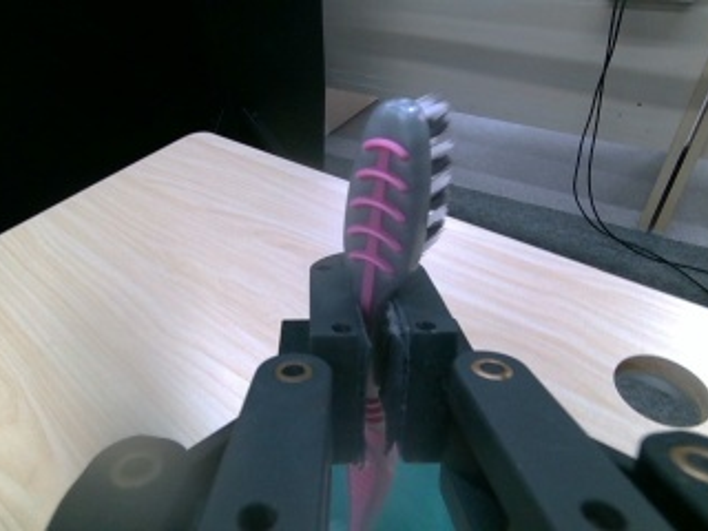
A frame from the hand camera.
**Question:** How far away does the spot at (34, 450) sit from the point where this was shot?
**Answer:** 28.9cm

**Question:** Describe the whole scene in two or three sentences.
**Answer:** A dark robotic gripper holds a grey and pink toothbrush with its head pointing up, above a pale wood-grain table. The table has a round hole near its right edge. Behind it are a large black area on the left, and a pale wall, grey flooring and hanging black cables on the right.

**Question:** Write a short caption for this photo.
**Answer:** Gripper holding a toothbrush over a table

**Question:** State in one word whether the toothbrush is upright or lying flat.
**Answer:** Upright

